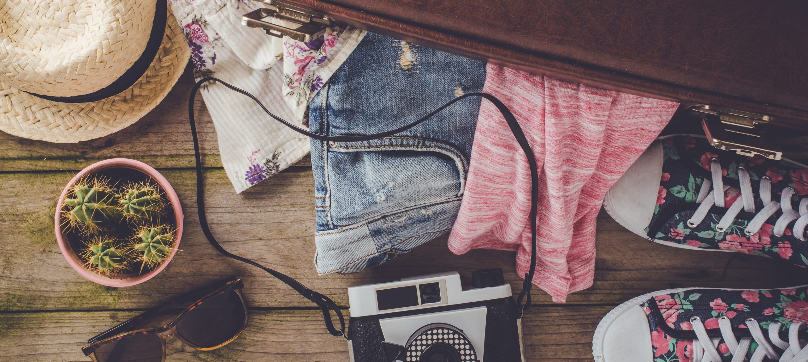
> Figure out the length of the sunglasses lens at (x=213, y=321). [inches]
2.1 in
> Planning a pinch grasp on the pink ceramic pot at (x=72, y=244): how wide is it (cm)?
9.1 cm
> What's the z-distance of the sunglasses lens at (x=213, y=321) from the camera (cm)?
37.9 cm
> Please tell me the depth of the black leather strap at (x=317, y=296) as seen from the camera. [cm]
35.6 cm
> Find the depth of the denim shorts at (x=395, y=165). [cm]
33.4 cm
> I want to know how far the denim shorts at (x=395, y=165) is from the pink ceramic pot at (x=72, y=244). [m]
0.238 m
